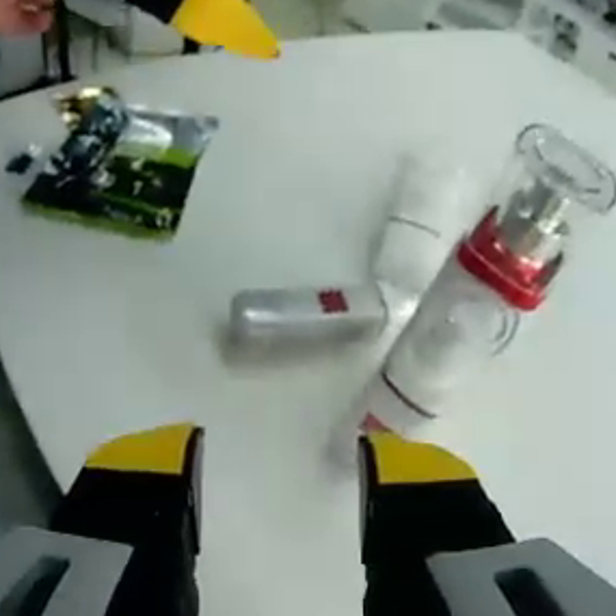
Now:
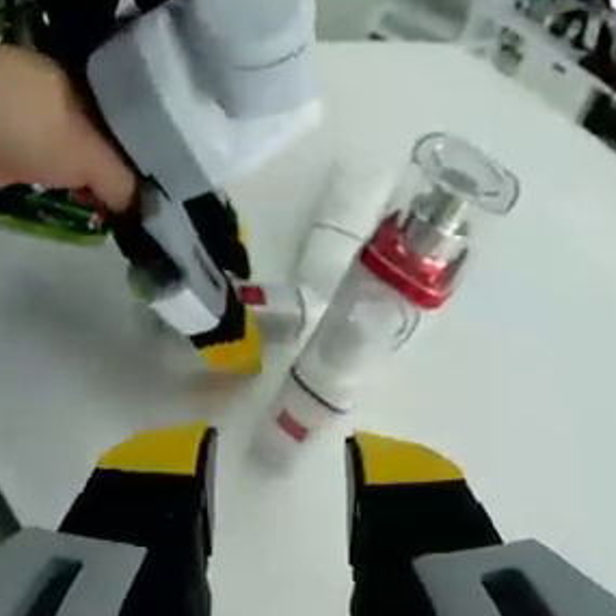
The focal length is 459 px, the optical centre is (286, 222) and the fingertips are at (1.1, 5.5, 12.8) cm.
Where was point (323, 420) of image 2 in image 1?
[410, 425]
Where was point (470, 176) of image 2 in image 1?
[568, 171]
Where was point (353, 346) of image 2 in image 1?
[450, 349]
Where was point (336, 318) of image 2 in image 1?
[433, 320]
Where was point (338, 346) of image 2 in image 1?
[434, 349]
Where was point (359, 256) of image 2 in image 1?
[456, 254]
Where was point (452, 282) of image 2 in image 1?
[550, 282]
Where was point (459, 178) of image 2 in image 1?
[559, 174]
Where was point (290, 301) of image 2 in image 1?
[371, 298]
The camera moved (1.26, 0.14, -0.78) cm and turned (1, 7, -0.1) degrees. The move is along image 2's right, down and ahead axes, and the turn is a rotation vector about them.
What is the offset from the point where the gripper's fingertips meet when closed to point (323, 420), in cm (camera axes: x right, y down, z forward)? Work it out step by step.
Match in image 1: (410, 425)
Lens distortion: too large to triangulate
Depth by eye ≈ 16.9 cm
Right of the camera ≈ 1.5 cm
Down from the camera ≈ 7.9 cm
Offset = (right, down, depth) − fingertips = (1.5, 7.9, 16.9) − (1.1, 5.5, 12.8) = (0.4, 2.4, 4.1) cm
Between the fingers? no
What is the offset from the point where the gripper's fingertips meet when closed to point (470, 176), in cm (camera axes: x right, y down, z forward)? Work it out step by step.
Match in image 1: (568, 171)
Lens distortion: too large to triangulate
Depth by eye ≈ 14.1 cm
Right of the camera ≈ 6.0 cm
Down from the camera ≈ -1.5 cm
Offset = (right, down, depth) − fingertips = (6.0, -1.5, 14.1) − (1.1, 5.5, 12.8) = (4.9, -7.0, 1.3) cm
Between the fingers? no
